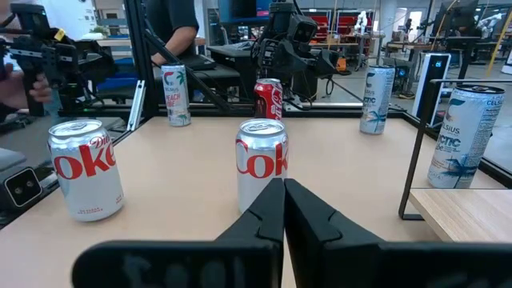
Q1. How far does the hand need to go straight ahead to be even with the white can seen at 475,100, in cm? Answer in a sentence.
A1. Moving straight along its axis, the tool tip reaches the level of the white can seen at 475,100 after 24.2 cm.

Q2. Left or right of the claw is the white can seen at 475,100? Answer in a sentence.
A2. With the gripper as reference, the white can seen at 475,100 sits to the right.

